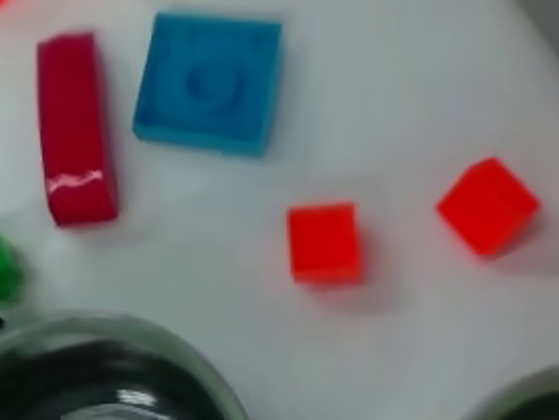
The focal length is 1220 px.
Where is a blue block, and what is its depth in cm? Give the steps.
Position in the image: (206, 95)
Edge pixels: (145, 71), (274, 91)
Apparent size = √((274 − 145)² + (91 − 71)²) = 131 px
Physical size ≈ 3.2 cm
Depth = focal length × physical size / apparent size = 1220 × 3.2 / 131 = 29.8 cm
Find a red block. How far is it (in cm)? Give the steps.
Position in the image: (81, 194)
Edge pixels: (60, 38), (86, 226)
Apparent size = √((86 − 60)² + (226 − 38)²) = 190 px
Physical size ≈ 5.0 cm
Depth = focal length × physical size / apparent size = 1220 × 5.0 / 190 = 32.1 cm
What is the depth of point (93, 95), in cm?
29.9
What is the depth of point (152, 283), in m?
0.293
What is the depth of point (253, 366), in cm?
28.2
